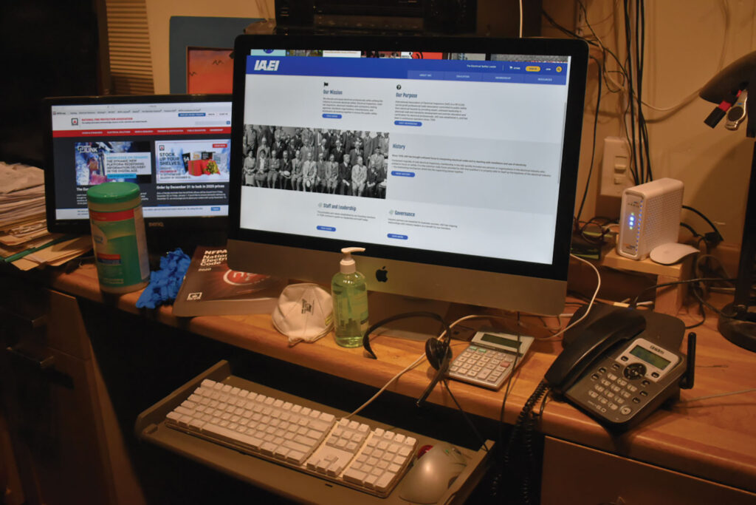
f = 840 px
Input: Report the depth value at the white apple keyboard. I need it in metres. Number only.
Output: 1.45
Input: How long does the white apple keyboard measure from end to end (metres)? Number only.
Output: 0.41
